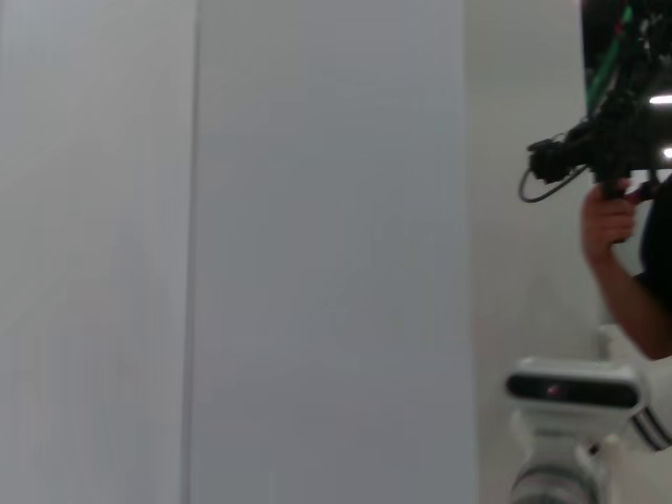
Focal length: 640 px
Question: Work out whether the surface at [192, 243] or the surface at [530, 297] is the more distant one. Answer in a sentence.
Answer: I think the surface at [530, 297].

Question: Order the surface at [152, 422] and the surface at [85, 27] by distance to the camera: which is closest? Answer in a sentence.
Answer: I'd say the surface at [85, 27].

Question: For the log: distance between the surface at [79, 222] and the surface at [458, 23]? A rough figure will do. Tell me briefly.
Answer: About 53 cm.

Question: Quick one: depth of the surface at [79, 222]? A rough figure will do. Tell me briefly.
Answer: Around 61 cm.

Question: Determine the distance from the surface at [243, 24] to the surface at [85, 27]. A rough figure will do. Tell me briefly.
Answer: Roughly 28 cm in a straight line.

